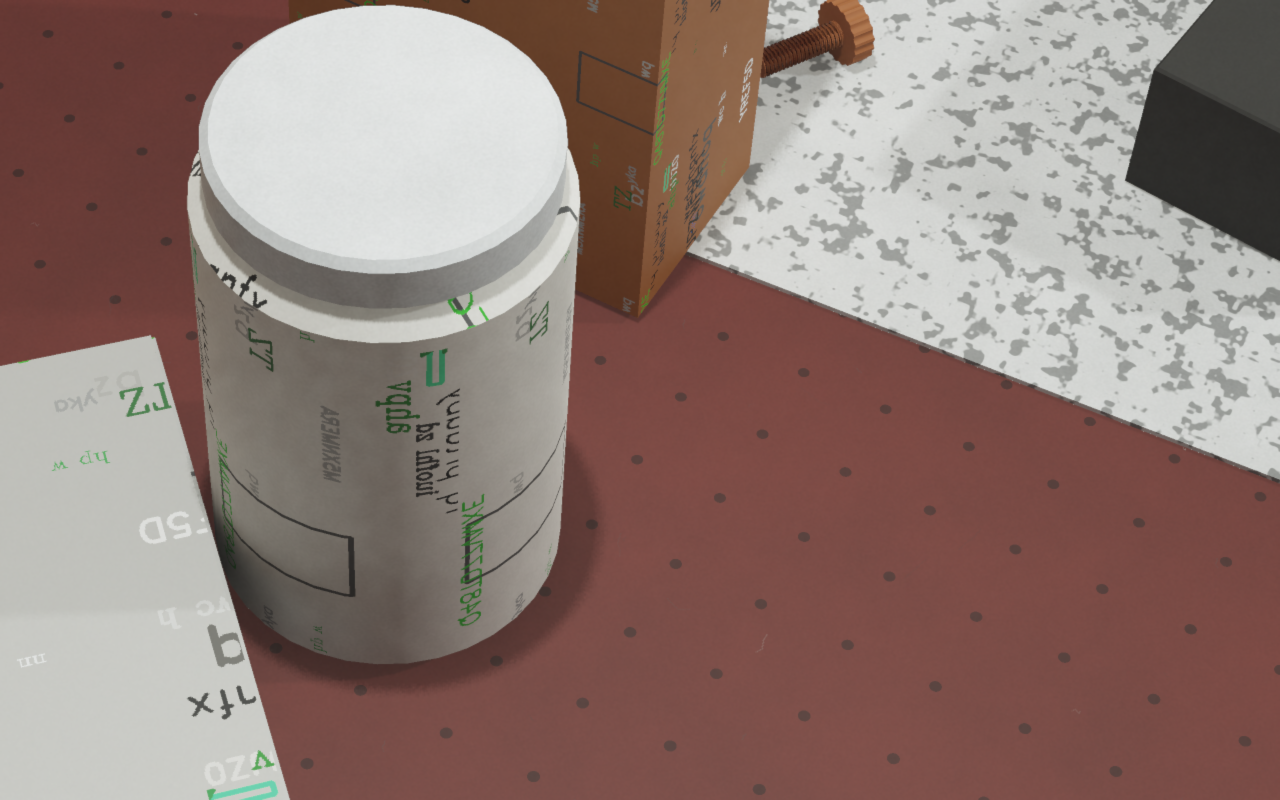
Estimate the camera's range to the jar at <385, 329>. The picture puts the jar at <385, 329> at a depth of 64.8 centimetres.
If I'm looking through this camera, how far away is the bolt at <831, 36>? Measured from the camera, the bolt at <831, 36> is 87.1 centimetres away.
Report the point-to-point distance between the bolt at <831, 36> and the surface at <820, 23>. The direct distance between the bolt at <831, 36> and the surface at <820, 23> works out to 1.1 centimetres.
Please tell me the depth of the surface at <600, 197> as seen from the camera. The estimated depth of the surface at <600, 197> from the camera is 79.1 centimetres.
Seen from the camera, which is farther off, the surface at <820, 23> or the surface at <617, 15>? In this photo, of the surface at <820, 23> and the surface at <617, 15>, the more distant one is the surface at <820, 23>.
